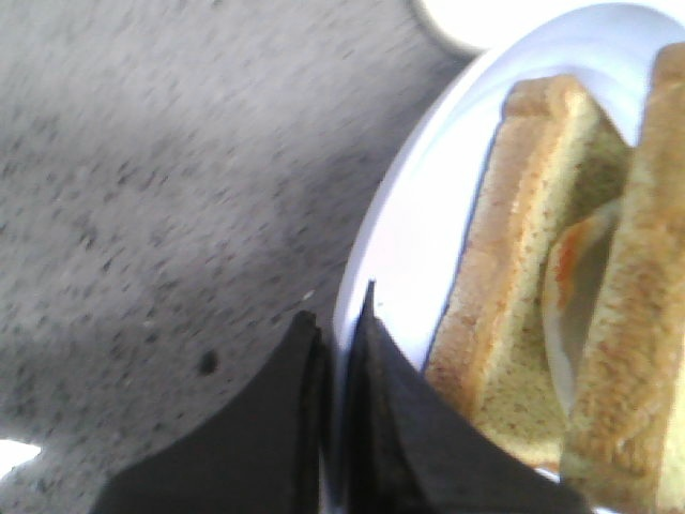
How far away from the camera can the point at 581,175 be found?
16.6 cm

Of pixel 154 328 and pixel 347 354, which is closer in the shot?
pixel 347 354

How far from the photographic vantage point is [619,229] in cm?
13.6

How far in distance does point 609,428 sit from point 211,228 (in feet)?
0.421

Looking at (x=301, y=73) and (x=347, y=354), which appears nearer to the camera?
(x=347, y=354)

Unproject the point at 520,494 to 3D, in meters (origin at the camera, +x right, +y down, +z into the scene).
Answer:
(0.020, 0.029, 0.059)

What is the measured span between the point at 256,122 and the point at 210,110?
16 millimetres

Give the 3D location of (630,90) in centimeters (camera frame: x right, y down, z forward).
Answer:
(10.3, -5.1, 19.0)

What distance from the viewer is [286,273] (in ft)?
0.610

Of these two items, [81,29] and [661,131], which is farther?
[81,29]

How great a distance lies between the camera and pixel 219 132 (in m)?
0.183

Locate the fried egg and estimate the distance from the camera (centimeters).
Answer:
(579, 289), 15.7 centimeters

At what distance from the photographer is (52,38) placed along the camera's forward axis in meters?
0.166

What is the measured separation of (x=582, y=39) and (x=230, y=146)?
121 mm

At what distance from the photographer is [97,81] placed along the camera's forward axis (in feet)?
0.558

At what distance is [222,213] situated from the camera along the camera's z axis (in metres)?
0.180

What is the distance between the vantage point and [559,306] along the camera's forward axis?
0.518ft

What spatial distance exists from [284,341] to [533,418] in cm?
9.4
